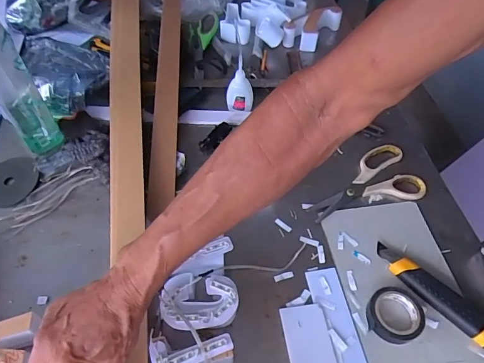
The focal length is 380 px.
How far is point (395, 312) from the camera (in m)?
0.42
